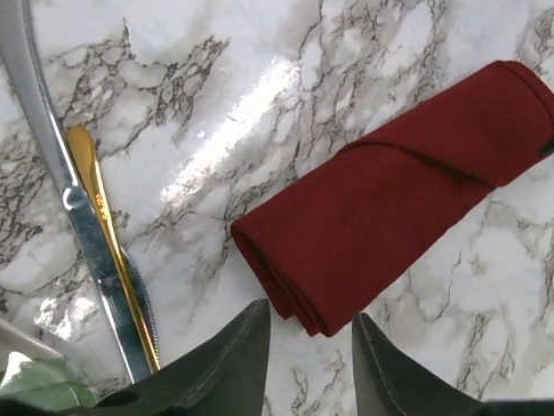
From the tips of the fingers, how far forward along the approach axis is the napkin located at [322, 246], in centimeters? Number only.

9.0

Is the knife located at [29, 77] sitting left or right of the fingertips?

left

Sideways, where's the napkin located at [322, 246] compared to the fingertips, in centimeters?

right by 0.4

After going 20 centimeters forward, am I still short of the knife located at [29, 77]? (yes/no)

no

